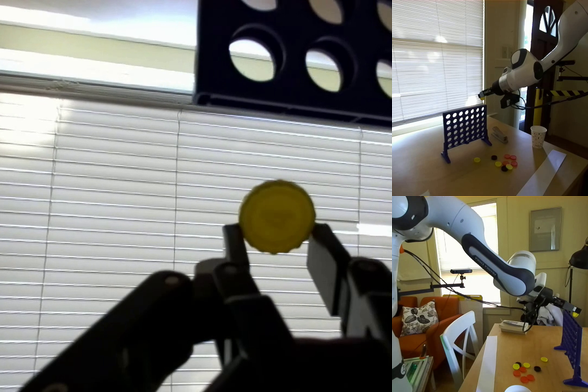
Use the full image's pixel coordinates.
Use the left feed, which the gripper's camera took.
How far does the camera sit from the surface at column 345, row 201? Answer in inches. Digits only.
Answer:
27.2
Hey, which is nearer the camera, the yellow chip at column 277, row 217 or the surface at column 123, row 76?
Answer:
yellow chip at column 277, row 217
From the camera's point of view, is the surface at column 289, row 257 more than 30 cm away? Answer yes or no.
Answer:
yes
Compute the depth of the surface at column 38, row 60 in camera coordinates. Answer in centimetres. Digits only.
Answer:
66.7
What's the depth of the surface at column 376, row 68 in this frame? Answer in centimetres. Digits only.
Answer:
18.3
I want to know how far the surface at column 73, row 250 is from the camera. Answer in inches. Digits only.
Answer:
24.2
